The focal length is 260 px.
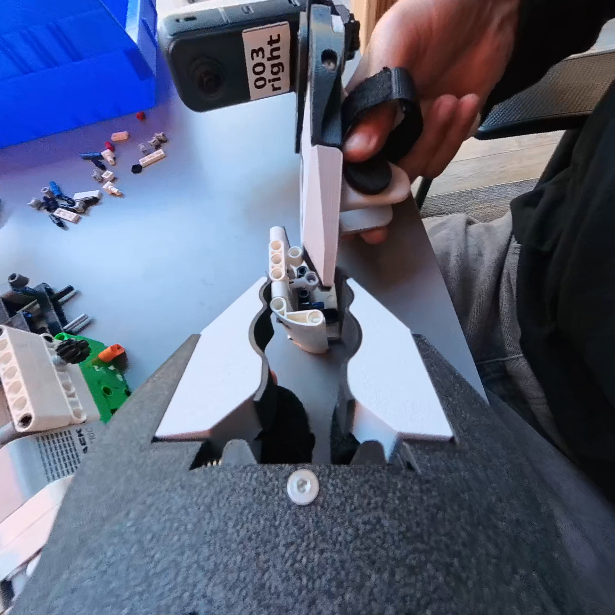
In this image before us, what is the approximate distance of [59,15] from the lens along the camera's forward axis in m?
0.207

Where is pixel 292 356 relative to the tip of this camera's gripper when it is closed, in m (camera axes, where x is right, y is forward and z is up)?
(-0.009, 0.011, -0.045)

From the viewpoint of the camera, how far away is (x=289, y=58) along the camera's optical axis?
0.569 feet

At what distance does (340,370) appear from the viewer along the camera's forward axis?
0.157 metres

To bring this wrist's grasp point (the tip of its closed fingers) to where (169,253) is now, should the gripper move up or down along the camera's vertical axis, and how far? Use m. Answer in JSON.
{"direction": "up", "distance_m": 0.028}

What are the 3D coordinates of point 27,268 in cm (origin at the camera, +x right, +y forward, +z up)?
(-23.5, 21.6, 3.3)

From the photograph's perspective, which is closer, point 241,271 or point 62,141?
point 241,271

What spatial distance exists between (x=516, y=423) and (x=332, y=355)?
0.230 meters

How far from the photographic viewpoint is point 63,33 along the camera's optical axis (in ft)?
0.711

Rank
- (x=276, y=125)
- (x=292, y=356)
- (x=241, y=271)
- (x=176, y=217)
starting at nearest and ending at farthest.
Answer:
(x=292, y=356)
(x=241, y=271)
(x=176, y=217)
(x=276, y=125)

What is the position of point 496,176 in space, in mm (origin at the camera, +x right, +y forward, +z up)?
(793, 1081, 548)

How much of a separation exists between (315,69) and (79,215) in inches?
9.54

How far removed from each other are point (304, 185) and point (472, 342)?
0.283 metres

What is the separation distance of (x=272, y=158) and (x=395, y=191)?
144 mm

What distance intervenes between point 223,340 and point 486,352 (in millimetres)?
316

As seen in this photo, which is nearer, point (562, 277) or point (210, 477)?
point (210, 477)

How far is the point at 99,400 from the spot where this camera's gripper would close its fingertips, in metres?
0.129

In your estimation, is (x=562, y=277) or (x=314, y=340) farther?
(x=562, y=277)

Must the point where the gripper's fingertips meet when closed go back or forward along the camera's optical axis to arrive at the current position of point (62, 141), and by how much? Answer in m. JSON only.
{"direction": "forward", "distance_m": 0.127}

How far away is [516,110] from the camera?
27.4cm

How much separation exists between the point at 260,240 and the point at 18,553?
0.185 metres

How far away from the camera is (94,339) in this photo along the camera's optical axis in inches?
7.23

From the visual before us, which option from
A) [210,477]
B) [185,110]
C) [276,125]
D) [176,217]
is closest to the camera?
[210,477]

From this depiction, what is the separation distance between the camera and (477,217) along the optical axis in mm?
1015

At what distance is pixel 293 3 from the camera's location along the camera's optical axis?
0.159 metres

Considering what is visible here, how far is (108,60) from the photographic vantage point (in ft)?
0.784

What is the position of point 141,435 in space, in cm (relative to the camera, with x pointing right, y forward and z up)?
(-4.0, 6.2, -3.1)
